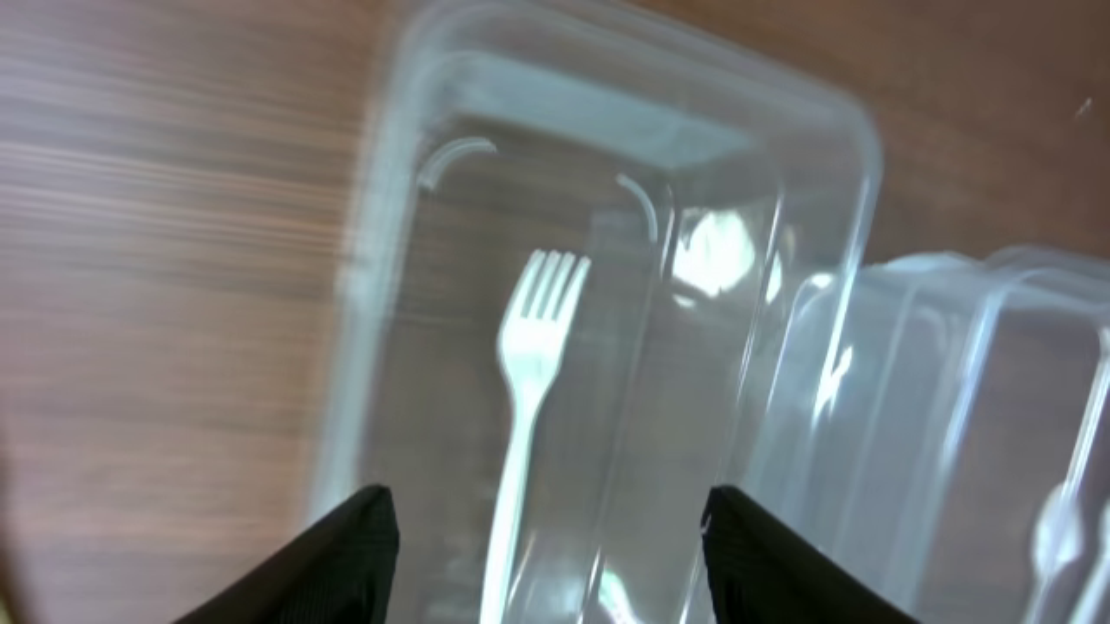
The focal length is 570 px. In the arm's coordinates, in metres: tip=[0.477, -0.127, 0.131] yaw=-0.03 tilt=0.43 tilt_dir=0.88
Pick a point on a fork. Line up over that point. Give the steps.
Fork: at (541, 309)
Going straight down, the gripper lands at: (458, 356)
Gap right in the picture ≈ 0.034 m
Gap up in the picture ≈ 0.018 m
Picture right, in the arm's axes = (cos(yaw), sin(yaw)) = (cos(-0.03), sin(-0.03)) = (1.000, -0.030)
Picture up, in the arm's axes = (-sin(yaw), cos(yaw)) = (0.030, 1.000)
Move = gap right × picture right + gap up × picture up = 0.034 × (1.000, -0.030) + 0.018 × (0.030, 1.000) = (0.035, 0.017) m
New position = tip + move = (0.477, -0.127) + (0.035, 0.017) = (0.512, -0.110) m
Distance to move = √(0.035² + 0.017²) = 0.039 m
Lined up before the move (within 0.02 m)? 0.039 ≥ 0.02, so no
